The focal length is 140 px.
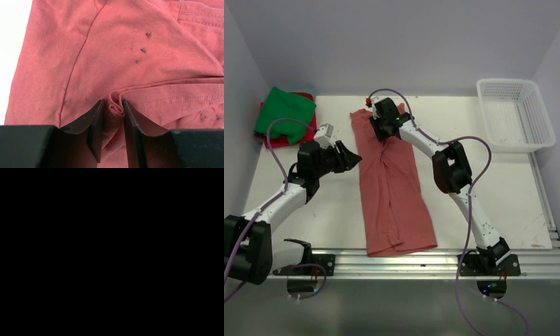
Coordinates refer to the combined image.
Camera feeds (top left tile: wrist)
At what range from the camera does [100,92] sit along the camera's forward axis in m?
0.15

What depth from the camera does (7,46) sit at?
0.487 feet

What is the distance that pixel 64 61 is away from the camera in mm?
145

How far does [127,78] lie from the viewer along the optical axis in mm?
147

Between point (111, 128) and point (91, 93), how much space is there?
43 mm

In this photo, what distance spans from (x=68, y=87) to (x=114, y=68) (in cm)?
5.5

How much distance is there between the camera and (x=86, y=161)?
0.224 feet

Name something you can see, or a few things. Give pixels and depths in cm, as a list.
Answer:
- cloth [113,110]: 12.9 cm

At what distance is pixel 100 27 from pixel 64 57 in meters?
0.05

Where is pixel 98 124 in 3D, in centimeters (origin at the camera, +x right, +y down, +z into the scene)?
(-1.1, 2.6, 9.3)

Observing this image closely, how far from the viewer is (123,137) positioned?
0.14 meters

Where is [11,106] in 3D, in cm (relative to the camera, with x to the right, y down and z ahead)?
(-11.2, 2.2, 14.6)

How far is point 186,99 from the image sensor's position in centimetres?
13.9

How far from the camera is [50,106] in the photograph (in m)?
0.15

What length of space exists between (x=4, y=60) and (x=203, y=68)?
21.3 centimetres
